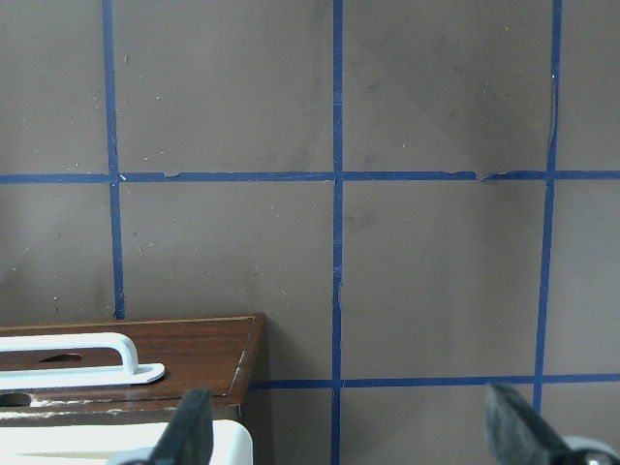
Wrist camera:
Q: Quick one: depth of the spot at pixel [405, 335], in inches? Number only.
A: 20.5
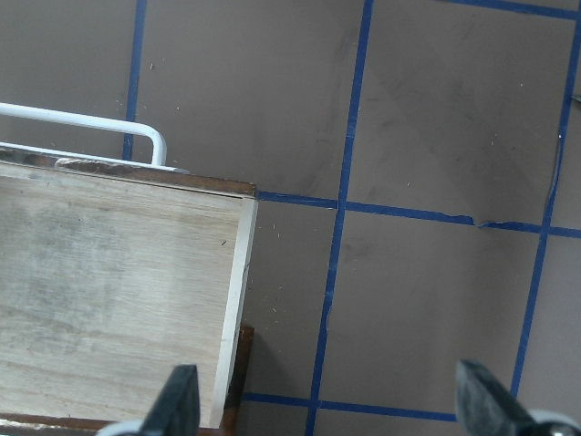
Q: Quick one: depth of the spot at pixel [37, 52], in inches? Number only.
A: 18.2
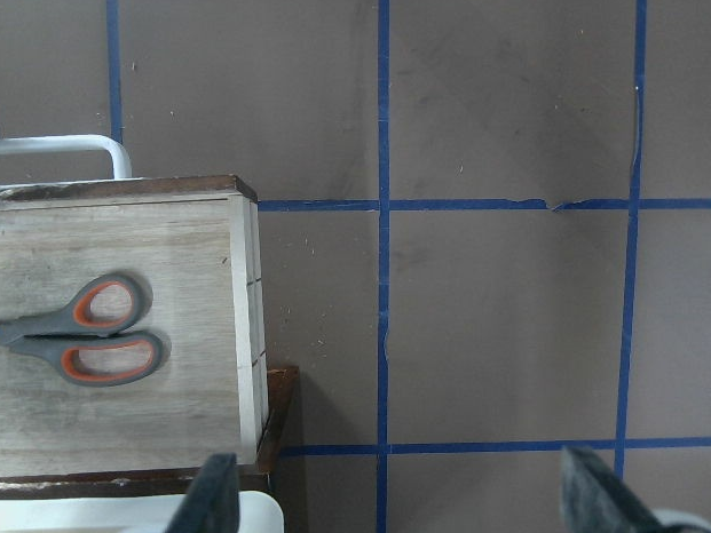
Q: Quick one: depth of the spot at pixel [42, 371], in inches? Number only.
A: 15.0
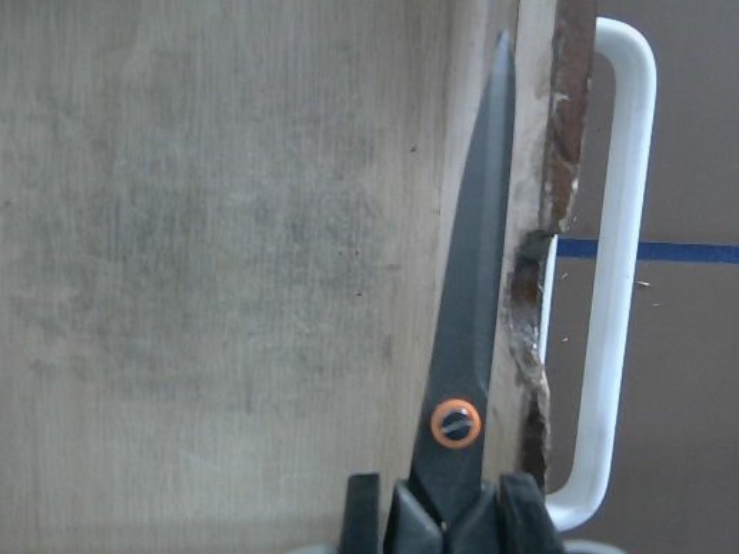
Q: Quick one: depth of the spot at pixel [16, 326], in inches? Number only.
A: 8.9
